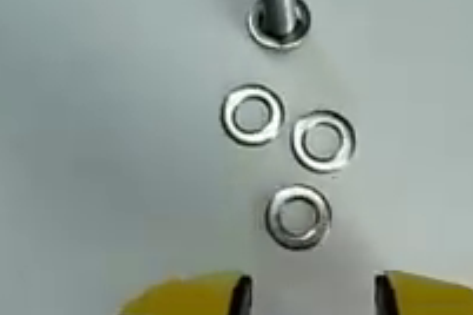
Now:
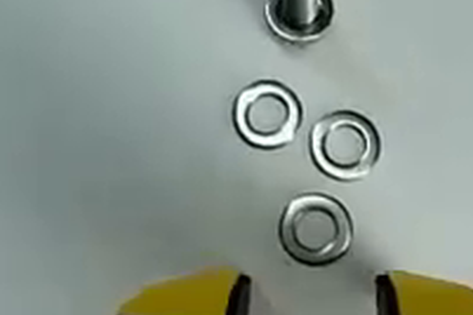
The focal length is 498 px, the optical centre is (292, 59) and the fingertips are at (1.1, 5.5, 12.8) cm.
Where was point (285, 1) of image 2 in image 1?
[265, 14]
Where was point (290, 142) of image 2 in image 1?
[274, 139]
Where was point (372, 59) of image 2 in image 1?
[346, 64]
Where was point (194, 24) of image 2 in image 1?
[183, 36]
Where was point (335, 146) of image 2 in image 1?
[314, 142]
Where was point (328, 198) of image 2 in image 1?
[310, 188]
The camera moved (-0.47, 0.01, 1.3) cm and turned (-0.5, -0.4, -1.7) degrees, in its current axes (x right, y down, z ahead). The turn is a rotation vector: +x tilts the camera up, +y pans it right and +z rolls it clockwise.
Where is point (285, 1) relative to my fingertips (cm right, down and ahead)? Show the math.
Same point in image 1: (265, 14)
Lens distortion: small
With the camera's turn undone = (265, 14) rotated by (0.5, 0.4, 1.7) degrees = (270, 9)
Disparity in x = 270 - 285 = -15 px
Pixels from centre = 270 - 292 = -22 px
Depth = (focal length * move right - pixels from centre * move ahead) / disparity = (498 * (-0.47) - (-22) * 1.3) / (-15) = (-234.06 - (-28.6)) / (-15) = -205.46 / (-15) = 13.7 cm
Right of the camera = (x - centre x) * depth / focal length = (285 - 292) * 13.7 / 498 = -0.2 cm
Down from the camera = (y - centre y) * depth / focal length = (1 - 59) * 13.7 / 498 = -1.6 cm
Offset = (right, down, depth) - fingertips = (-0.2, -1.6, 13.7) - (1.1, 5.5, 12.8) = (-1.3, -7.1, 0.9) cm
Between the fingers? no
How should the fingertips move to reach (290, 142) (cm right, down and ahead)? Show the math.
Same point in image 1: (274, 139)
Lens distortion: small
With the camera's turn undone = (274, 139) rotated by (0.5, 0.4, 1.7) degrees = (275, 134)
Disparity in x = 275 - 290 = -15 px
Pixels from centre = 275 - 292 = -17 px
Depth = (focal length * move right - pixels from centre * move ahead) / disparity = (498 * (-0.47) - (-17) * 1.3) / (-15) = (-234.06 - (-22.1)) / (-15) = -211.96 / (-15) = 14.1 cm
Right of the camera = (x - centre x) * depth / focal length = (290 - 292) * 14.1 / 498 = -0.1 cm
Down from the camera = (y - centre y) * depth / focal length = (142 - 59) * 14.1 / 498 = 2.4 cm
Offset = (right, down, depth) - fingertips = (-0.1, 2.4, 14.1) - (1.1, 5.5, 12.8) = (-1.2, -3.1, 1.3) cm
Between the fingers? no
